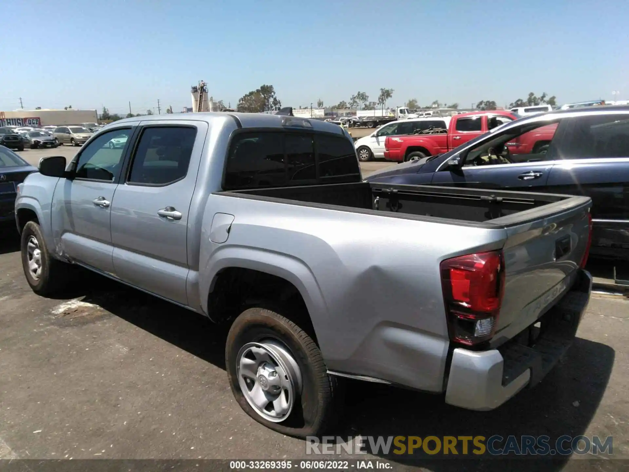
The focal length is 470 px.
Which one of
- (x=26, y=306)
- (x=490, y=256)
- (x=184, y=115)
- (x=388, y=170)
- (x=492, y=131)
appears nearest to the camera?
(x=490, y=256)

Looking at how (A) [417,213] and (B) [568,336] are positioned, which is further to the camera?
(A) [417,213]

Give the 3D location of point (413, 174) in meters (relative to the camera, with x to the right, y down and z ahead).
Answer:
(1.37, -0.85, 6.52)

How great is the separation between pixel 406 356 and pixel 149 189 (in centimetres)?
236

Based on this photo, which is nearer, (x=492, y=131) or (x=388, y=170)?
(x=492, y=131)

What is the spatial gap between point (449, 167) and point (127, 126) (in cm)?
379

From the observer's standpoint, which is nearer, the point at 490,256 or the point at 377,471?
the point at 490,256

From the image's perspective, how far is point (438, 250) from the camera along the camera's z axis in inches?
81.4

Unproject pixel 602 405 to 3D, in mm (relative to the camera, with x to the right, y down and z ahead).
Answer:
(1905, 1123, 3123)

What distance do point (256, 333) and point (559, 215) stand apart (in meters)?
1.83

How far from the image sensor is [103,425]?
298 cm

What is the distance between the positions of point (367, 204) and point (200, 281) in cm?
180

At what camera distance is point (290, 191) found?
3.62 m

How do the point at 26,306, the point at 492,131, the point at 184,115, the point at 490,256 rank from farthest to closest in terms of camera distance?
1. the point at 492,131
2. the point at 26,306
3. the point at 184,115
4. the point at 490,256

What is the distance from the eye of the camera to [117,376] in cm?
358

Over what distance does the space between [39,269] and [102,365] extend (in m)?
2.01

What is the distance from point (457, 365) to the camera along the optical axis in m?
2.07

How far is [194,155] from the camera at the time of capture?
11.0 feet

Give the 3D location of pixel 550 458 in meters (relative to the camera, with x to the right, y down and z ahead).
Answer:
(1.33, 1.25, 2.65)

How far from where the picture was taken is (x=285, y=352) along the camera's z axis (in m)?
2.71

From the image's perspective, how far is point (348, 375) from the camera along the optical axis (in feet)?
8.05

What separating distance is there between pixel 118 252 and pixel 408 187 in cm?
251

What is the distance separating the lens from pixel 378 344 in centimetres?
229
